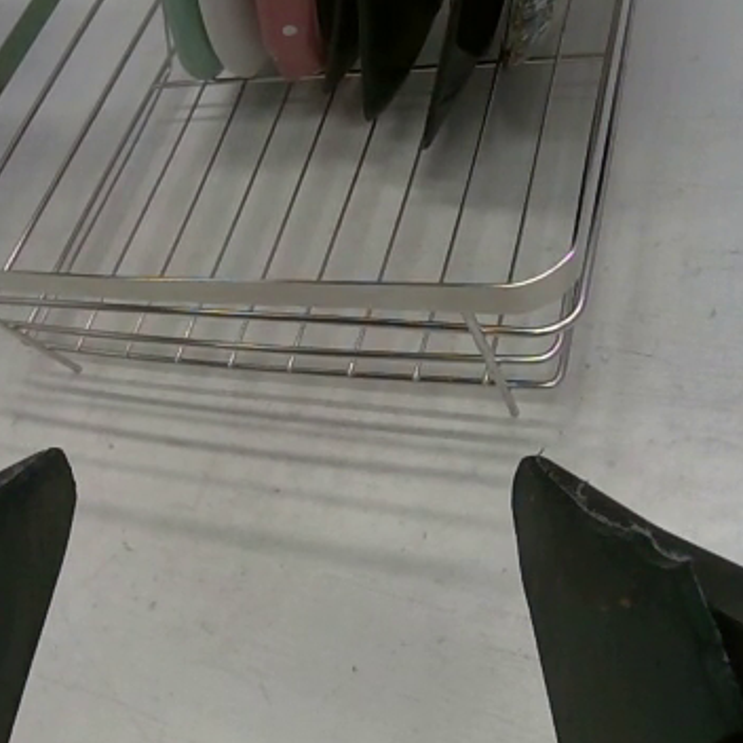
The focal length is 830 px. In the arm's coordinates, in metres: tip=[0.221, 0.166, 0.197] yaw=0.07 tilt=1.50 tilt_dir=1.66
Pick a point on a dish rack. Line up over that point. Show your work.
Dish rack: at (121, 207)
Going straight down, the gripper lands at: (479, 712)
Error right in the picture ≈ -0.184 m
Error up in the picture ≈ 0.305 m
Picture right, in the arm's axes = (cos(yaw), sin(yaw)) = (cos(0.07), sin(0.07)) = (0.998, 0.070)
Picture up, in the arm's axes = (-sin(yaw), cos(yaw)) = (-0.070, 0.998)
Move = error right × picture right + error up × picture up = -0.184 × (0.998, 0.070) + 0.305 × (-0.070, 0.998) = (-0.205, 0.292) m
Goal = tip + move = (0.221, 0.166) + (-0.205, 0.292) = (0.016, 0.458) m
Length of the move = √((-0.205)² + 0.292²) = 0.357 m
Lined up to begin with (within 0.02 m)? 0.357 ≥ 0.02, so no
